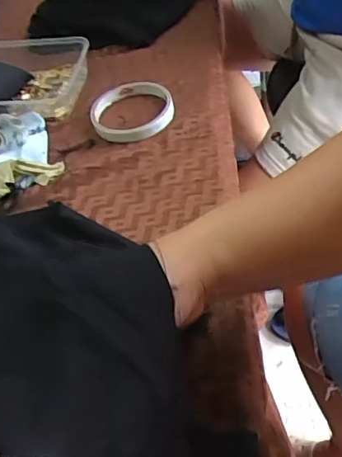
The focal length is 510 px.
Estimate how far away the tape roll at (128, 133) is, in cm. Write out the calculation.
Edges: (89, 112), (175, 112)
Physical size: about 8.9 cm
Apparent size = 175 - 89 = 86 px
Depth = focal length * physical size / apparent size = 510 * 8.9 / 86 = 52.8 cm
